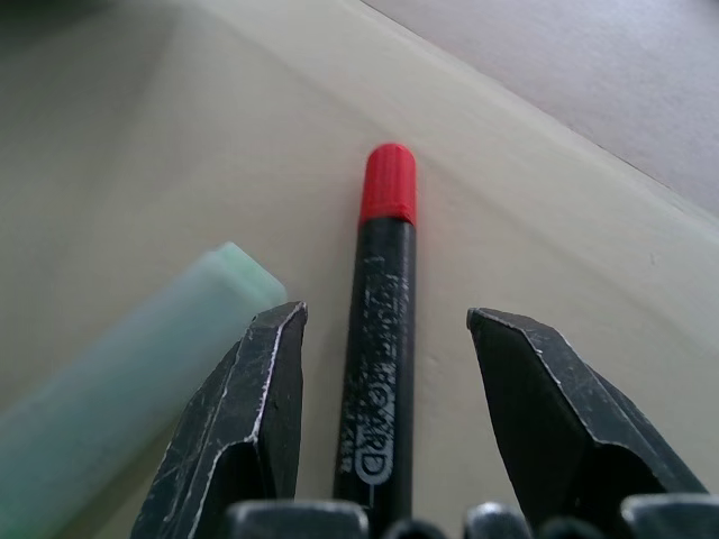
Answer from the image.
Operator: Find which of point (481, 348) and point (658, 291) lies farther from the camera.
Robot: Point (658, 291)
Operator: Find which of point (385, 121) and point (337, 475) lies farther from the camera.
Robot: Point (385, 121)
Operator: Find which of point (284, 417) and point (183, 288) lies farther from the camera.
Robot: Point (183, 288)
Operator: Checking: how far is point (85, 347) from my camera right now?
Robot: 104 millimeters
